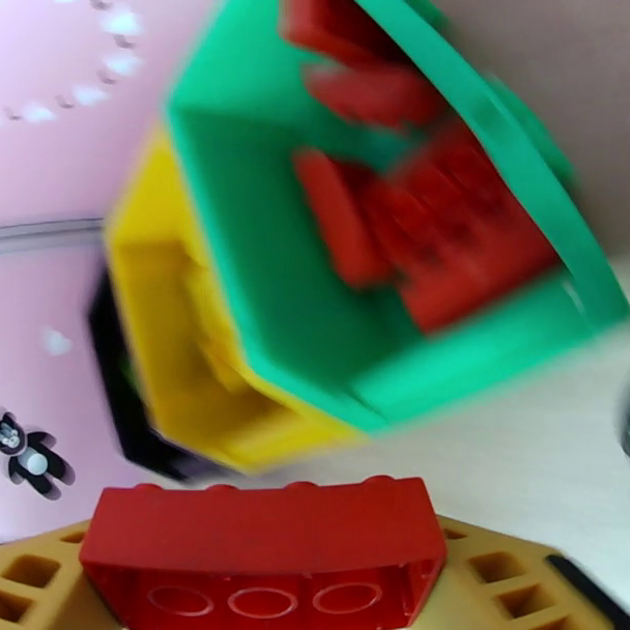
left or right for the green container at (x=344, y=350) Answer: Right
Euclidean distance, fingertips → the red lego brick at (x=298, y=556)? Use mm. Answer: About 36 millimetres
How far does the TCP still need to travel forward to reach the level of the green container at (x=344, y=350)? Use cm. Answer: About 10.0 centimetres
